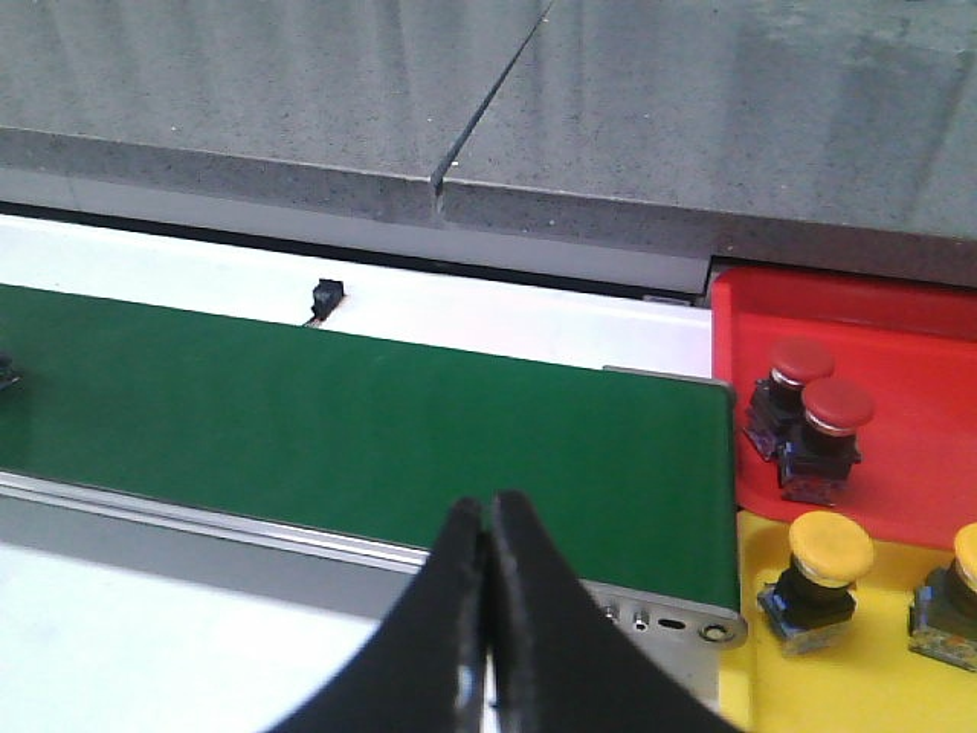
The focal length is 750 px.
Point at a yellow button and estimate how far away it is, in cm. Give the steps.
Position in the image: (832, 548)
Edge pixels: (814, 512), (849, 582)
Span in the image = √((849 - 814)² + (582 - 512)²) = 78 px
Physical span ≈ 3.5 cm
Depth = focal length · physical span / span in the image = 750 · 3.5 / 78 = 33.7 cm
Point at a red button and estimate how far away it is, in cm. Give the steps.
Position in the image: (840, 405)
Edge pixels: (826, 378), (852, 431)
Span in the image = √((852 - 826)² + (431 - 378)²) = 59 px
Physical span ≈ 3.4 cm
Depth = focal length · physical span / span in the image = 750 · 3.4 / 59 = 43.2 cm
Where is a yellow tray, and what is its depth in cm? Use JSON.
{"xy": [860, 686], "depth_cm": 37.6}
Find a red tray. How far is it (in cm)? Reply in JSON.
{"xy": [901, 339], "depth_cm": 58.3}
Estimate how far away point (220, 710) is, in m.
0.374
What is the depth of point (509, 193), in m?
0.587
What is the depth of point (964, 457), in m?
0.490
